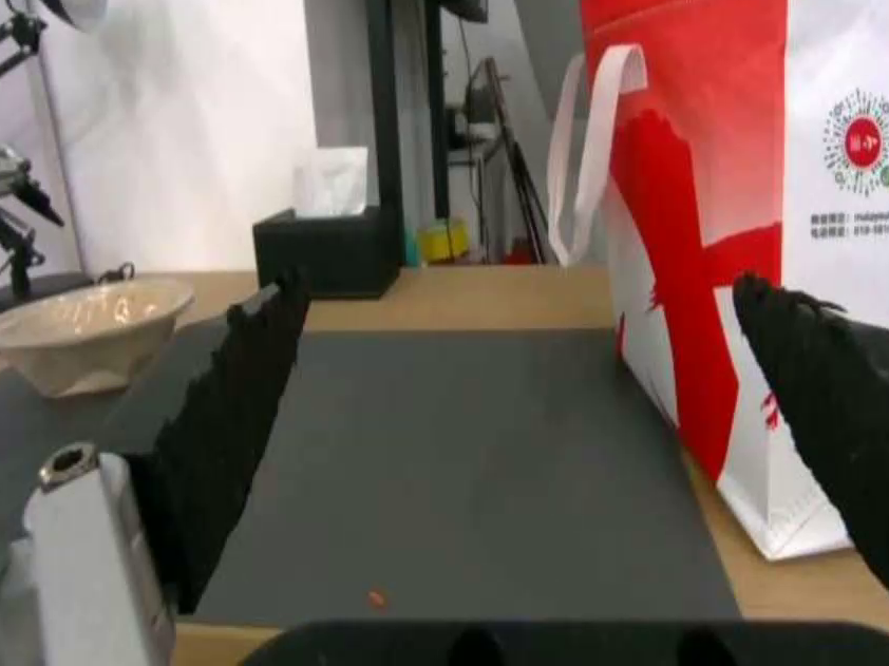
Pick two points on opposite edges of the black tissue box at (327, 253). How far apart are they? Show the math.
Real size: about 22.9 cm
Edges: (255, 256), (401, 251)
Apparent size = sqrt((401 - 255)^2 + (256 - 251)^2) = 146 px
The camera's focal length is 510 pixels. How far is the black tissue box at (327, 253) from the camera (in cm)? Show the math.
Distance from the camera = focal length * real size / apparent size = 510 * 22.9 / 146 = 80.0 cm
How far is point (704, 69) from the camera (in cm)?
31.4
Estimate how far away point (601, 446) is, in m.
0.433
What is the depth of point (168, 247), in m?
1.000
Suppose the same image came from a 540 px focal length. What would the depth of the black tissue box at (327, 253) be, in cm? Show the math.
Distance from the camera = focal length * real size / apparent size = 540 * 22.9 / 146 = 84.7 cm
